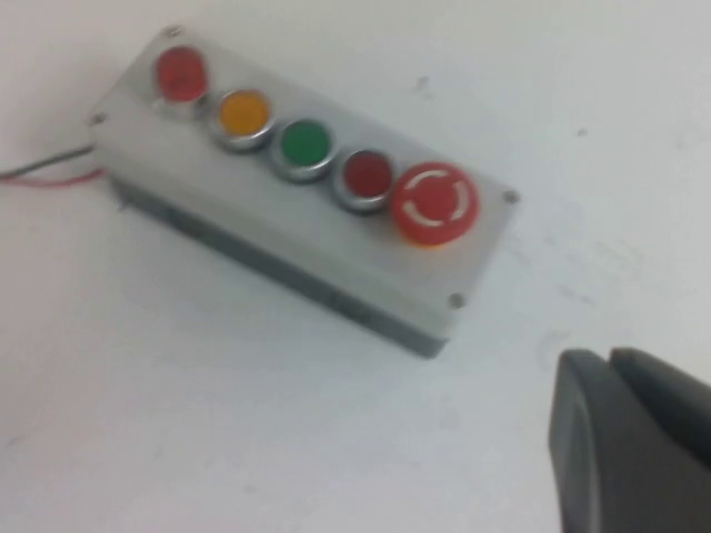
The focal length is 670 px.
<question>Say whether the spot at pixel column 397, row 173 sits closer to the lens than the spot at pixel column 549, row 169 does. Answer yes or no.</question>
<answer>yes</answer>
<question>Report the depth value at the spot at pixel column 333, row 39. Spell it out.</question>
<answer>forty-three centimetres</answer>
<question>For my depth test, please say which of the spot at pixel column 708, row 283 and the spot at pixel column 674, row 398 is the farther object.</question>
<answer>the spot at pixel column 708, row 283</answer>
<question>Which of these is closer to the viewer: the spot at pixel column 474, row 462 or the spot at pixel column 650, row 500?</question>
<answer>the spot at pixel column 650, row 500</answer>
